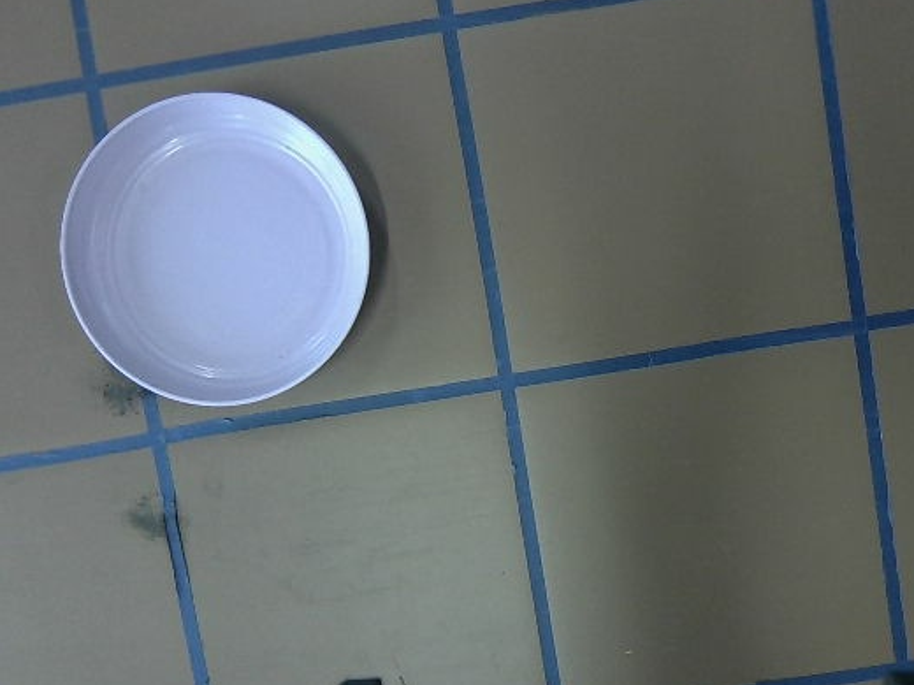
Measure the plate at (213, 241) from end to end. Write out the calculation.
Physical span ≈ 19.8 cm
Opposite edges: (214, 93), (214, 404)
Span in the image = 404 - 93 = 311 px
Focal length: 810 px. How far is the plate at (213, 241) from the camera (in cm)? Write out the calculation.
Depth = focal length · physical span / span in the image = 810 · 19.8 / 311 = 51.6 cm
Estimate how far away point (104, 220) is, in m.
0.530
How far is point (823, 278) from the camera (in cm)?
54.3
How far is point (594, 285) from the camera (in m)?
0.544
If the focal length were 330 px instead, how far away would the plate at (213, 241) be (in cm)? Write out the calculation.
Depth = focal length · physical span / span in the image = 330 · 19.8 / 311 = 21.0 cm
